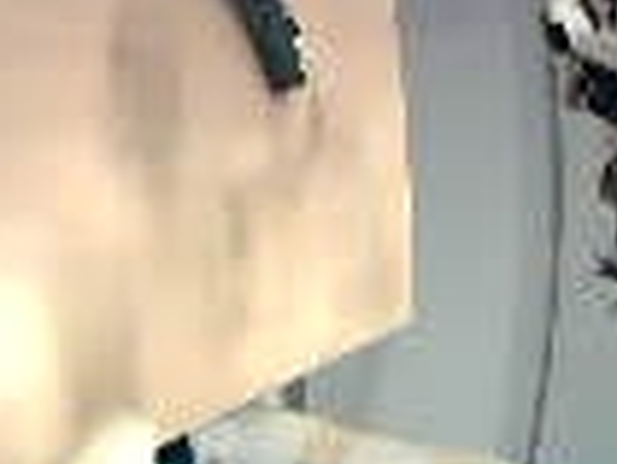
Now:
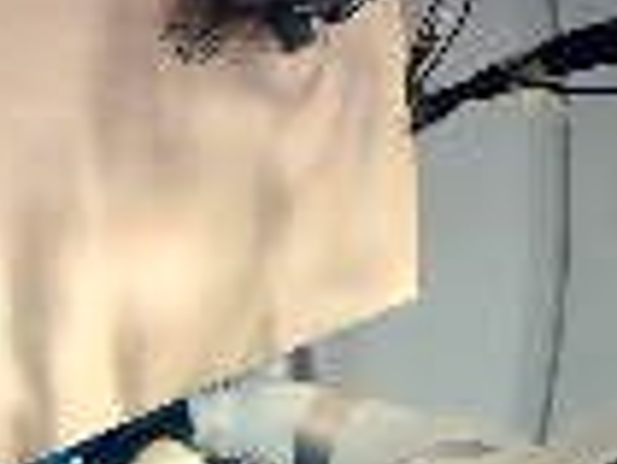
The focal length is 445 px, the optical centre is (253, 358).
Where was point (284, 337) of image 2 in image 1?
[281, 366]
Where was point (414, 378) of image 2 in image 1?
[406, 394]
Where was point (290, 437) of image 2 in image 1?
out of view
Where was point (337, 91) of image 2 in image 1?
[335, 121]
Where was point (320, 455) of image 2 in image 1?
out of view
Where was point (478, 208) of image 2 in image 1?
[471, 227]
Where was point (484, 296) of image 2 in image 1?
[476, 314]
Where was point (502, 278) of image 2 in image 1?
[493, 297]
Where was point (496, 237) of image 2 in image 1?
[488, 256]
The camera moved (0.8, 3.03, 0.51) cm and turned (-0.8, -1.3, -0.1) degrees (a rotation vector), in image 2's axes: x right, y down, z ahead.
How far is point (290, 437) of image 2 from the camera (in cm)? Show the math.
Same point in image 1: out of view, so can't triangulate
Depth ≈ 41.1 cm
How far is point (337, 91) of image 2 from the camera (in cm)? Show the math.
Same point in image 1: (335, 121)
Lens distortion: too large to triangulate
Depth ≈ 48.3 cm
